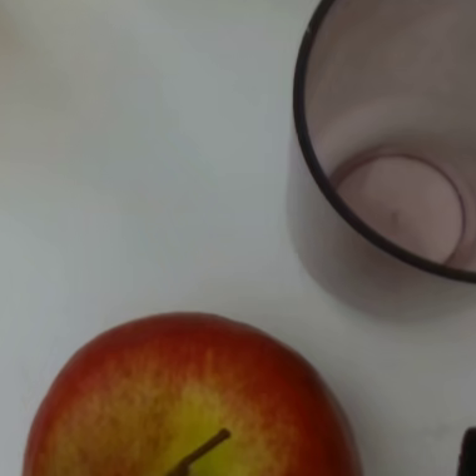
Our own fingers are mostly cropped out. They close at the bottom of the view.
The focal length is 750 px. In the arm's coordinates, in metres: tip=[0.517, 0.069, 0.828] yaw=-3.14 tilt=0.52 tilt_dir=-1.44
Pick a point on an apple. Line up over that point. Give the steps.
Apple: pixel (192, 447)
Going straight down, the gripper lands at: (175, 443)
Offset right in the image ≈ 0.004 m
Offset up in the image ≈ -0.001 m
Image right, in the arm's axes = (cos(yaw), sin(yaw)) = (cos(-3.14), sin(-3.14)) = (-1.000, -0.002)
Image up, in the arm's axes = (-sin(yaw), cos(yaw)) = (0.002, -1.000)
Move = offset right * image right + offset up * image up = 0.004 * (-1.000, -0.002) + (-0.001) * (0.002, -1.000) = (-0.004, 0.001) m
Target = tip + move = (0.517, 0.069) + (-0.004, 0.001) = (0.513, 0.070) m
Length of the move = sqrt((-0.004)^2 + 0.001^2) = 0.004 m
Lined up before the move (within 0.02 m)? 0.004 < 0.02, so yes
